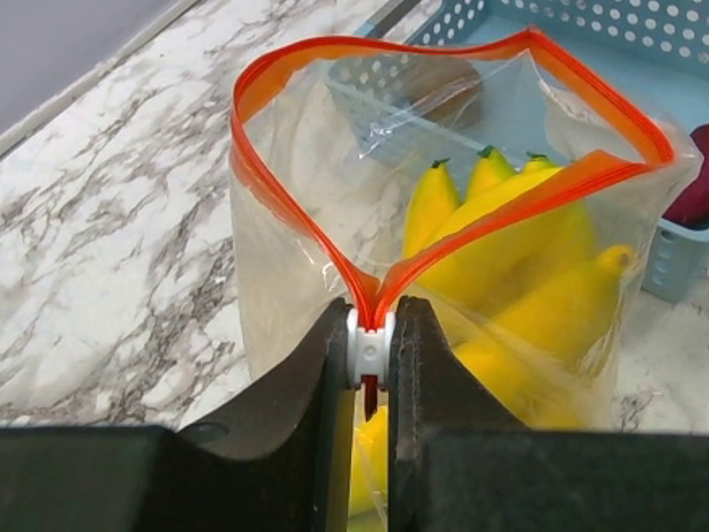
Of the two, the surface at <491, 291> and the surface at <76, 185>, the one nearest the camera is the surface at <491, 291>.
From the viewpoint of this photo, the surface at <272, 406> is 0.086 m away.
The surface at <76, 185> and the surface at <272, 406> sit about 0.552 m from each other.
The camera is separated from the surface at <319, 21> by 0.629 m.
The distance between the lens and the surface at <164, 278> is 0.490 m.
